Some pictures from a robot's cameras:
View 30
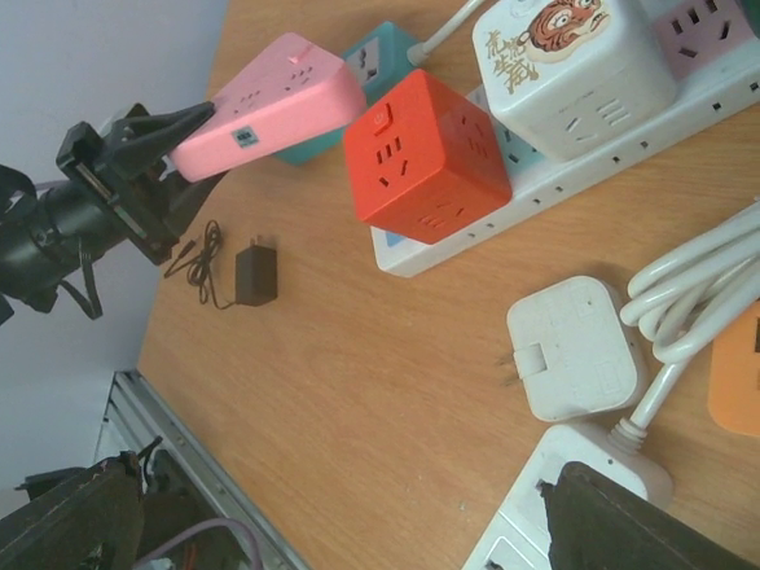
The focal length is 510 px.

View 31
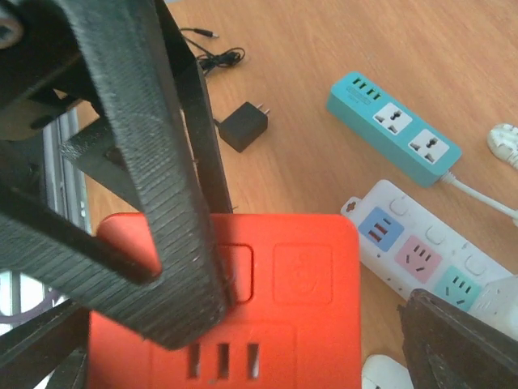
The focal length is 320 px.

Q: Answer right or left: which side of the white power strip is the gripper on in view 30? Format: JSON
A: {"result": "left"}
